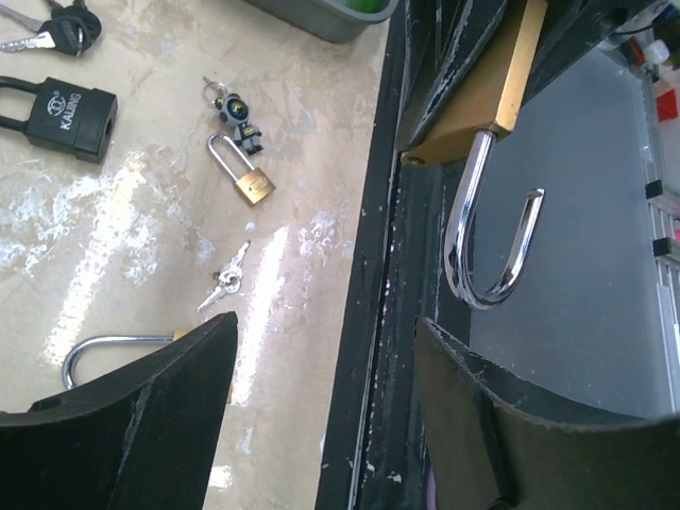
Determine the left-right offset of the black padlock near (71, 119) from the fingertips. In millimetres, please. Left by 196 mm.
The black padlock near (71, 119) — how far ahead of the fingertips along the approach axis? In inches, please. Approx. 7.9 in.
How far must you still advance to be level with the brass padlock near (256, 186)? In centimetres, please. Approx. 22.2 cm.
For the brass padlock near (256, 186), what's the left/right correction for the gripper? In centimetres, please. Left by 7.3 cm.
